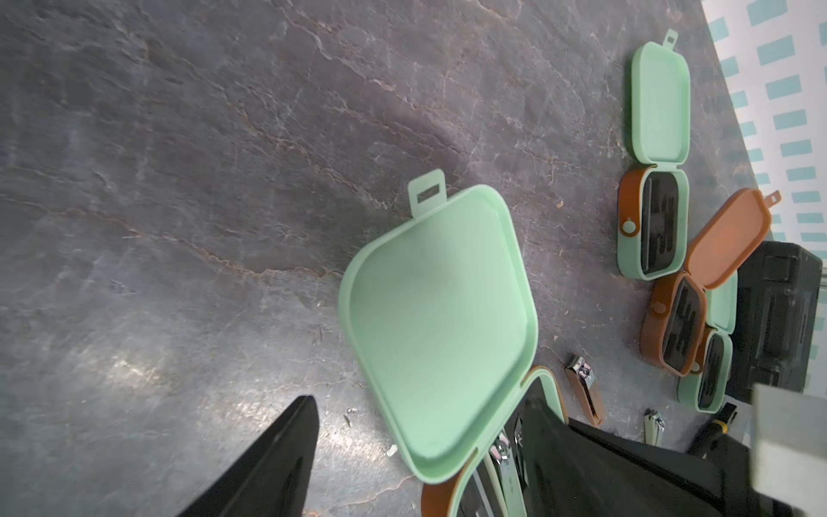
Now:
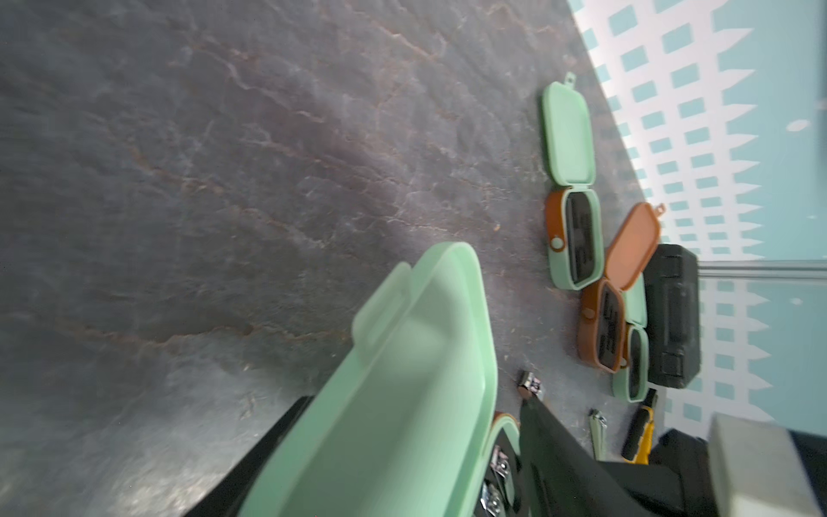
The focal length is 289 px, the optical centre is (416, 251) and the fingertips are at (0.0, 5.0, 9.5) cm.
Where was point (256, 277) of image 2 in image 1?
[330, 229]
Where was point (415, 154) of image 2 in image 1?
[479, 124]
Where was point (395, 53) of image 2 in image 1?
[467, 18]
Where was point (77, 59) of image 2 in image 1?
[206, 37]
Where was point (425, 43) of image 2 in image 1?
[500, 5]
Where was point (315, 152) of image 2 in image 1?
[384, 119]
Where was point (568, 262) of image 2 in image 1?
[640, 249]
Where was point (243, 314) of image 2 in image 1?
[318, 259]
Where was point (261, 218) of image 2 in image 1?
[336, 178]
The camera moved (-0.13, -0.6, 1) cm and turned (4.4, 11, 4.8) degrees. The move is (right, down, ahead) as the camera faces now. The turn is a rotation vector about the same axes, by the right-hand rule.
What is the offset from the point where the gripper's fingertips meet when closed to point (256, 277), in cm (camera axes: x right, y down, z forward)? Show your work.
In image 1: (330, 229)
Lens distortion: small, but non-square pixels can throw off triangulation
Estimated depth ≈ 13.8 cm
Right of the camera = (x − centre x) × depth / focal length = (256 − 416) × 13.8 / 289 = -7.6 cm
Down from the camera = (y − centre y) × depth / focal length = (277 − 251) × 13.8 / 289 = 1.2 cm
From the fingertips = (right, down, depth) − fingertips = (-7.6, 1.2, 13.8) − (0.0, 5.0, 9.5) = (-7.6, -3.8, 4.3) cm
Between the fingers? no
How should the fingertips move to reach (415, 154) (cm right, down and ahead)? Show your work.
In image 1: (479, 124)
Lens distortion: small
Without the rotation = (479, 124) rotated by (-4.4, -11, -4.8) degrees = (412, 150)
Shift in y = 150 − 154 = -4 px, too small to triangulate
Estimated depth ≈ 20.5 cm
Right of the camera ≈ 0.0 cm
Down from the camera ≈ -6.4 cm
From the fingertips = (right, down, depth) − fingertips = (0.0, -6.4, 20.5) − (0.0, 5.0, 9.5) = (0.0, -11.4, 11.0) cm
Between the fingers? no
